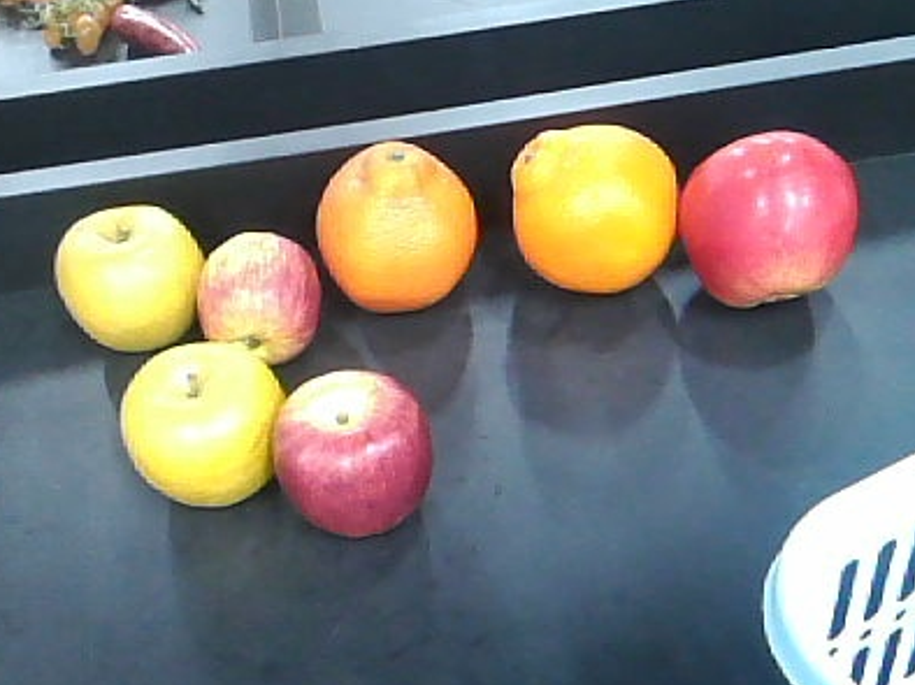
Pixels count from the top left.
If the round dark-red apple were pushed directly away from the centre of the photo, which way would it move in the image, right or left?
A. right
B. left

A

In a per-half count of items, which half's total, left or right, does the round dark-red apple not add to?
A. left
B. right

A

